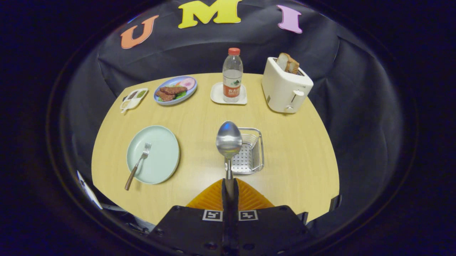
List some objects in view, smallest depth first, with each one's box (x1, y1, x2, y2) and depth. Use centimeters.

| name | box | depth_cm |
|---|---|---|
| plastic water bottle | [222, 48, 243, 103] | 27.5 |
| light green plate | [126, 126, 180, 184] | 27.8 |
| metal wire basket | [232, 128, 264, 175] | 29.3 |
| bread slice | [276, 53, 299, 74] | 30.5 |
| white toaster | [261, 57, 314, 113] | 30.9 |
| brown meat piece | [156, 91, 176, 102] | 39.0 |
| brown meat piece | [160, 86, 187, 95] | 40.5 |
| white square plate | [211, 82, 247, 105] | 44.1 |
| blue oval plate | [154, 76, 197, 105] | 47.1 |

